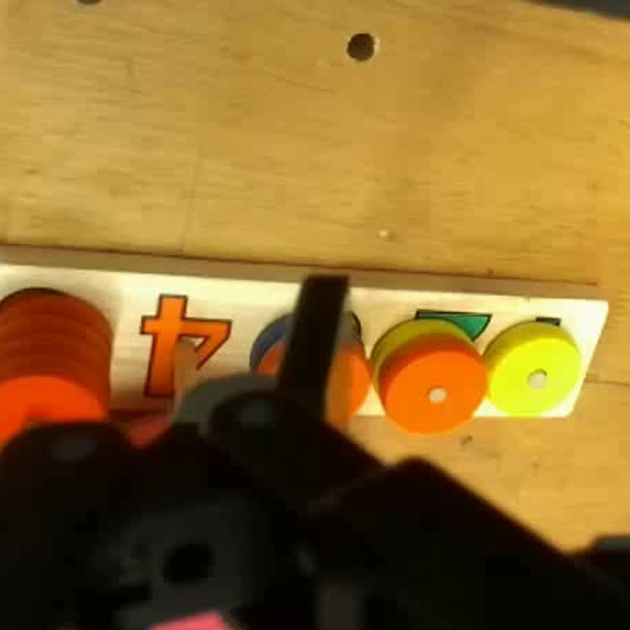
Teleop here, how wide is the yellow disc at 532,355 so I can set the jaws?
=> ~3.5 cm
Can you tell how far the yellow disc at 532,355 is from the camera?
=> ~36.0 cm
